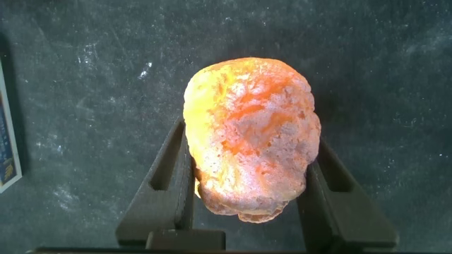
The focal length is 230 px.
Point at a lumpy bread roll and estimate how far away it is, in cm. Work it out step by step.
Location: (253, 123)
Opposite edges: (191, 152), (320, 126)
Size in the image = sqrt((320 - 191)**2 + (152 - 126)**2) = 132 px
Physical size ~ 4.8 cm
Depth = focal length * physical size / size in the image = 230 * 4.8 / 132 = 8.4 cm
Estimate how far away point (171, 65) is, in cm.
11.3
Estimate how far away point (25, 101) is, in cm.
12.5
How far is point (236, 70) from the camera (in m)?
0.084
